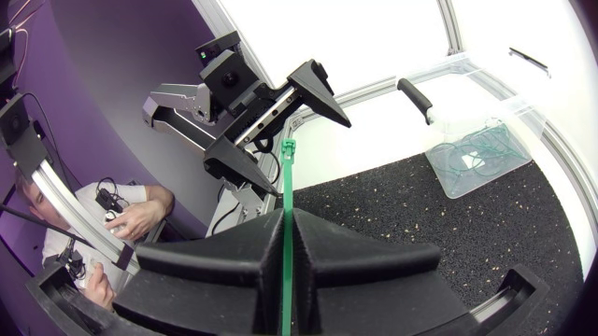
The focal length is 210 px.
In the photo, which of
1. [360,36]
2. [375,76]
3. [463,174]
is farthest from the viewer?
[375,76]

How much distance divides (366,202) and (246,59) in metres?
0.586

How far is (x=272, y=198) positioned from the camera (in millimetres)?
499

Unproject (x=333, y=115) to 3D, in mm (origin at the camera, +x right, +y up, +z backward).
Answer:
(36, 35, -173)

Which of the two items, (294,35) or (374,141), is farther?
(294,35)

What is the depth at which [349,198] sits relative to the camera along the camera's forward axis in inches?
15.88

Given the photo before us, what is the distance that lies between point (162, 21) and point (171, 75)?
51.8cm

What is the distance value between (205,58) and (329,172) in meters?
0.379

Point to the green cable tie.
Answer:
(288, 187)

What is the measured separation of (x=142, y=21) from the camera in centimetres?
106.7

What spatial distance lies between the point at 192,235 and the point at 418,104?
1.792m

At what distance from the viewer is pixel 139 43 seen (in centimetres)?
107.5

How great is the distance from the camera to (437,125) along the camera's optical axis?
0.642 feet

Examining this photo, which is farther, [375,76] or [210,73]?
[375,76]

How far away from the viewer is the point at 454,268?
0.653 ft

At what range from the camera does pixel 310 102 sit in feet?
0.646

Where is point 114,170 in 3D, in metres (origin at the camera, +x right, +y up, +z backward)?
(-1.238, -0.091, -1.118)

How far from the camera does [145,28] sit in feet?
3.624
